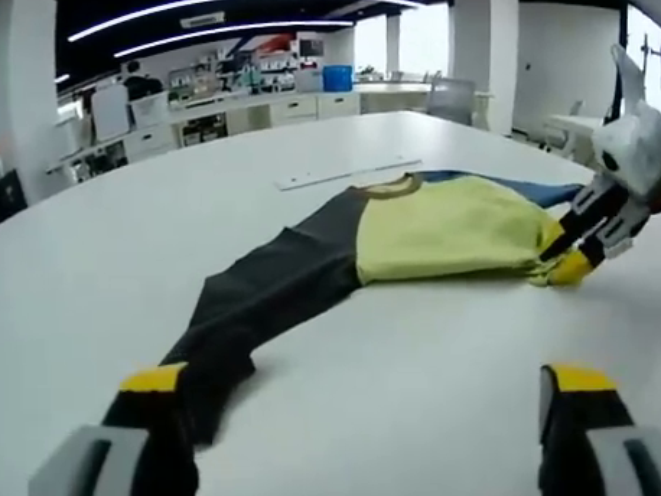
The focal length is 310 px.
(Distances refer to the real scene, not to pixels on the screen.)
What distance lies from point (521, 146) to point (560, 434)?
2.948 feet

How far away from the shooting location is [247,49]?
543.3cm

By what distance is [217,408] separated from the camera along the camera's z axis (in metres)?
0.18

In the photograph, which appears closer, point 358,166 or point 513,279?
point 513,279

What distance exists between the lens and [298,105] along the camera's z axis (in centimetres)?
226.3

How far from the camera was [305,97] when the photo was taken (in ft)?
7.39

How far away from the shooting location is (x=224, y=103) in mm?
2465

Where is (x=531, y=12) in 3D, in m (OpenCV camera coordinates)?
(3.207, -3.968, 3.042)

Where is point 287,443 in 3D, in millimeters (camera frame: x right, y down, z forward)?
(-30, 122, 162)

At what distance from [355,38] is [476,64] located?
12.560 feet

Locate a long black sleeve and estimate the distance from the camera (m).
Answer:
(264, 293), 0.275 m

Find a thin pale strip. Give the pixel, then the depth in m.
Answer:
[344, 173], 0.546 m

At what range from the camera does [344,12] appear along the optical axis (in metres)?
5.62

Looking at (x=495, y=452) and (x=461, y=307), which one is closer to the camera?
(x=495, y=452)

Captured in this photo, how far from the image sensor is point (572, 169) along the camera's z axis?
22.11 inches

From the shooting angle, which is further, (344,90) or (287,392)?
(344,90)

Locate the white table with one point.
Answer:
(64, 279)

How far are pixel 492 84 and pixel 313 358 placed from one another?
15.168ft

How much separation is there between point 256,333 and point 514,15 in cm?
529.1

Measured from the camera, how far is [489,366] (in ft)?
0.63
